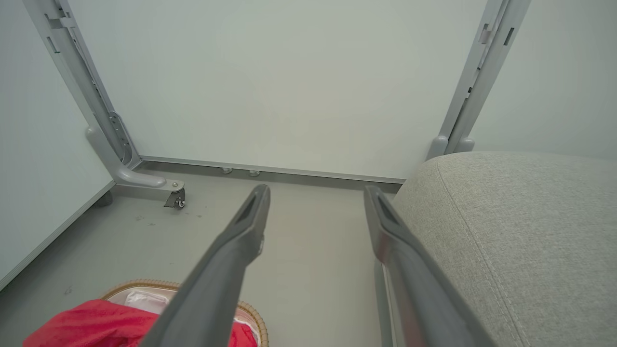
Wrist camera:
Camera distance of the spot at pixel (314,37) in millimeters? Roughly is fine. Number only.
525

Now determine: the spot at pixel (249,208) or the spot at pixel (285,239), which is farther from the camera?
spot at pixel (285,239)

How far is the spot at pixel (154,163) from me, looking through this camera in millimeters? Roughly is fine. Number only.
898

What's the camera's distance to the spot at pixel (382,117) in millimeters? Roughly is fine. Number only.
616

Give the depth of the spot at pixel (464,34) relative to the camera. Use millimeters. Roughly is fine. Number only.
487

